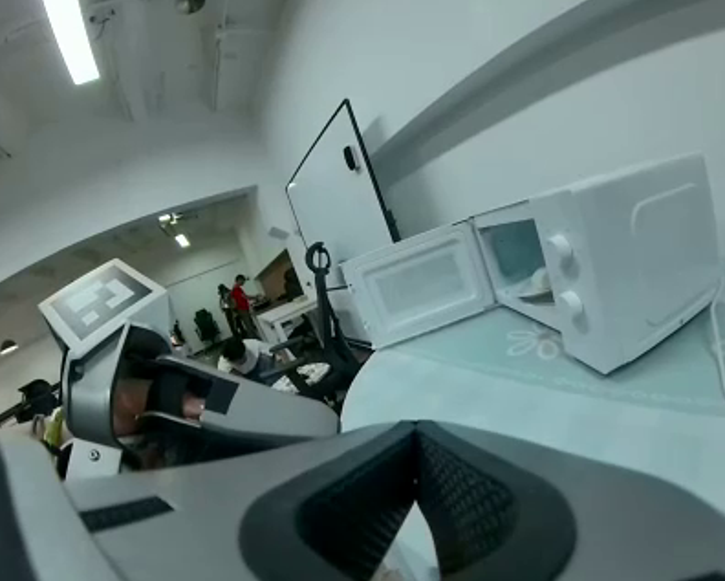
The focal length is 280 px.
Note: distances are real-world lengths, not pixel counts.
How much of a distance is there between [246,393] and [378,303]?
589 millimetres

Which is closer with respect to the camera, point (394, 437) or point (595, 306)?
point (394, 437)

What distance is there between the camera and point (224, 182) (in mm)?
2751

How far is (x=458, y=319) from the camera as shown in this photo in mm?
698

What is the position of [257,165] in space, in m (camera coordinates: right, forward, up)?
(-1.194, 2.889, 1.349)

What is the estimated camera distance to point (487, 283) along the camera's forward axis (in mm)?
669

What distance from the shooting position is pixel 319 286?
5.177 ft

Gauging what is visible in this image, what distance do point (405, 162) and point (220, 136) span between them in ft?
8.139

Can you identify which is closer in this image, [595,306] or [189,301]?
[595,306]

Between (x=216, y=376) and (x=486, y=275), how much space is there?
2.179 feet

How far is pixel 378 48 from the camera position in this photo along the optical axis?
1034 mm

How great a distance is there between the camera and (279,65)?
1.919m

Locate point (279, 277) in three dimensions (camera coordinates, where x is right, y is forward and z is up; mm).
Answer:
(-1223, 4084, 182)

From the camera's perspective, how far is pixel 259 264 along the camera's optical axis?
4.446 metres

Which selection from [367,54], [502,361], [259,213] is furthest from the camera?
[259,213]

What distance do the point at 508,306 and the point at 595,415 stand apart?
43.7cm

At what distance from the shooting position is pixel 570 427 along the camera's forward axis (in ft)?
0.807

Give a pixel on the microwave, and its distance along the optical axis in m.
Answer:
[639,248], 0.229 m
